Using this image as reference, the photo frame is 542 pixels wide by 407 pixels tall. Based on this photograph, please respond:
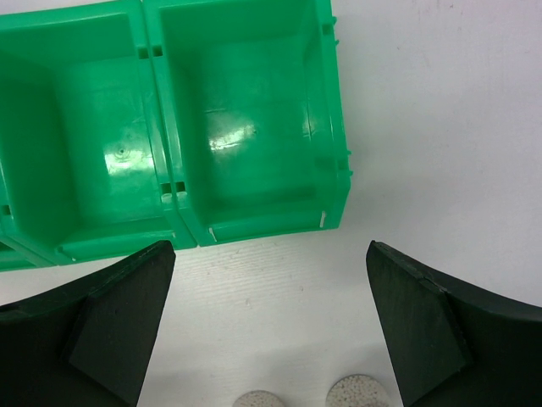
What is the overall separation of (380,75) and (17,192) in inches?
11.83

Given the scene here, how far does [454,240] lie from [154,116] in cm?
28.6

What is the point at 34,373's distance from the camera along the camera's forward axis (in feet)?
0.212

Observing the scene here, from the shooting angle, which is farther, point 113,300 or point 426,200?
point 426,200

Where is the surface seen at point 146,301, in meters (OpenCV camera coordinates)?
(-0.044, 0.036, 0.120)

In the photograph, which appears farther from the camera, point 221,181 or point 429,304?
point 221,181

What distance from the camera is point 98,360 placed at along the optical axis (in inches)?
3.42

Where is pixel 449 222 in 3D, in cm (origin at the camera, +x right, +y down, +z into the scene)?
(17.1, 1.9, 31.3)

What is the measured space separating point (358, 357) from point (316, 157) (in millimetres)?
204

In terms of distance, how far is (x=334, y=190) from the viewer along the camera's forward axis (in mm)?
240

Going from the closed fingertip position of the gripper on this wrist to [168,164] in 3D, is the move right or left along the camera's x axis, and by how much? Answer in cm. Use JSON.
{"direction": "left", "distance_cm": 6.7}

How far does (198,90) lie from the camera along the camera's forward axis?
11.40 inches

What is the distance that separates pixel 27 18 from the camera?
20.9 centimetres

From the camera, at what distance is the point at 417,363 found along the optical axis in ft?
0.316

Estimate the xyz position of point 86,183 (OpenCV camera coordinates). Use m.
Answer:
(-0.163, -0.017, 0.299)

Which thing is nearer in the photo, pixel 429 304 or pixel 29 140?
pixel 429 304

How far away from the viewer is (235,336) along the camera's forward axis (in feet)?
1.070

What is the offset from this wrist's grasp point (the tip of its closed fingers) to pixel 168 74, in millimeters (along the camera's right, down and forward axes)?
(-65, -104, 67)

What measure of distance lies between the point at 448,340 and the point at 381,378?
30.4 cm

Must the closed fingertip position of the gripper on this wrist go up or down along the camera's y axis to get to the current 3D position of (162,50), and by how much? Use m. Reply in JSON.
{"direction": "up", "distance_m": 0.118}

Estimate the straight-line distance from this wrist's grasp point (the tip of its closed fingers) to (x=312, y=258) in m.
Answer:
0.175

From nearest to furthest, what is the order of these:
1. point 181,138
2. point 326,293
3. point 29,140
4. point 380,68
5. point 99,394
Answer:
point 99,394
point 181,138
point 29,140
point 380,68
point 326,293

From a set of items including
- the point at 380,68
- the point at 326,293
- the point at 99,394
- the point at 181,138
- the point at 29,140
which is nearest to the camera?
the point at 99,394

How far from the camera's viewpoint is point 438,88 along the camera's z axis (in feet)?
0.972

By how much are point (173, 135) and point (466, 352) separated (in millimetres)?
199

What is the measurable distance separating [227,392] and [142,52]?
1.035ft

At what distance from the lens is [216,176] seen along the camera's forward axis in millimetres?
301
